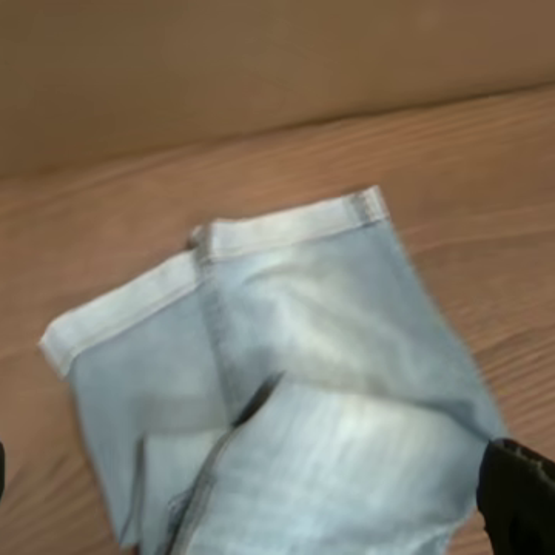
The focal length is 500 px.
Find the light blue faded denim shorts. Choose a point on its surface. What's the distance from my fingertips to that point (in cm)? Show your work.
Where the fingertips would meet: pixel (239, 456), depth ≈ 9.5 cm
Light blue faded denim shorts: pixel (292, 306), depth ≈ 45.7 cm
Ahead = object depth − fingertip depth = 45.7 − 9.5 = 36.2 cm
Right of the fingertips ≈ 4.5 cm
Down from the fingertips ≈ -0.9 cm
Distance = √(ahead² + right² + down²) = √(36.2² + 4.5² + (-0.9)²) = 36.5 cm
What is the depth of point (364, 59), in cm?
43.4
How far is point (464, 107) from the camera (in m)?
0.553
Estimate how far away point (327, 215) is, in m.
0.490
